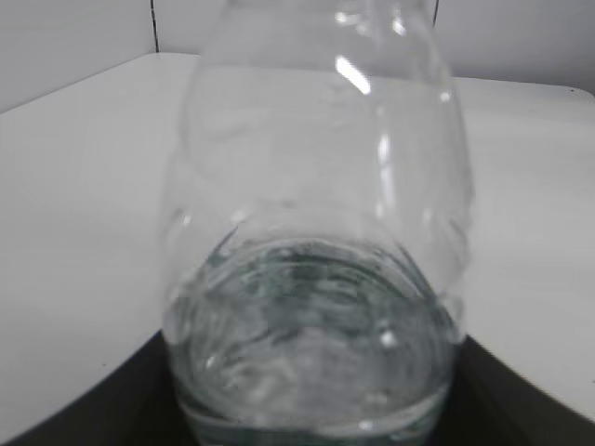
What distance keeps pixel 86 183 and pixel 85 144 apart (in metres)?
0.07

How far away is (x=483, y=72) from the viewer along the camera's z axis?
0.58m

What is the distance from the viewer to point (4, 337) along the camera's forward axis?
0.21 meters

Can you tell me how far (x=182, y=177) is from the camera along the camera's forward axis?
1.121 ft

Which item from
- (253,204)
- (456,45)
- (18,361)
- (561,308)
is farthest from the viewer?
(456,45)

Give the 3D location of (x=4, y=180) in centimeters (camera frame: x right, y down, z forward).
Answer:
(-20.9, -1.9, 32.8)

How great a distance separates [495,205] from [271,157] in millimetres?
169

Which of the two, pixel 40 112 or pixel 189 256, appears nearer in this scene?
pixel 189 256

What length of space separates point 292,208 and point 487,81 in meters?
0.39

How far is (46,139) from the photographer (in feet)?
1.28

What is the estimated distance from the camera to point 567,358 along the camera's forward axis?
8.17 inches

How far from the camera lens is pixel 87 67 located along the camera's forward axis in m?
0.56

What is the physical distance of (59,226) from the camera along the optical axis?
28.3cm

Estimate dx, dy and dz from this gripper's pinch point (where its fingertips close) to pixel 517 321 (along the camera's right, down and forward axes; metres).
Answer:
(0.105, 0.020, 0.107)

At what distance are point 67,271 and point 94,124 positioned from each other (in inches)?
8.63

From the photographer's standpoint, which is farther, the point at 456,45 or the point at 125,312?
the point at 456,45

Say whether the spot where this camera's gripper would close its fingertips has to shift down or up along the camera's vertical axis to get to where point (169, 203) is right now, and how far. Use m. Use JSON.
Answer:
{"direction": "up", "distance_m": 0.039}

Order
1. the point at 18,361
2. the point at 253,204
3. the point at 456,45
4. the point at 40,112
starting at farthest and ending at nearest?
the point at 456,45, the point at 40,112, the point at 253,204, the point at 18,361

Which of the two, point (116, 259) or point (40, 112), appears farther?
point (40, 112)

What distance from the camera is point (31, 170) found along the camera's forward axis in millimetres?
344

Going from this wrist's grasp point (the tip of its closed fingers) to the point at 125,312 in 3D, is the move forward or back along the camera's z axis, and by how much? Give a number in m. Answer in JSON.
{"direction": "forward", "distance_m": 0.102}

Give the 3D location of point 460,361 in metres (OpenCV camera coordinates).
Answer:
(0.032, 0.030, 0.090)

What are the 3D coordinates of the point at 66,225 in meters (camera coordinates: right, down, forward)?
(-0.142, 0.011, 0.284)

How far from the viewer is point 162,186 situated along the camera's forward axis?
33.0 centimetres

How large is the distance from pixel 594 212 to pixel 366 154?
167 mm

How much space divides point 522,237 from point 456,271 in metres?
0.06

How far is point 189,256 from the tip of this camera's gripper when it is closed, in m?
0.16
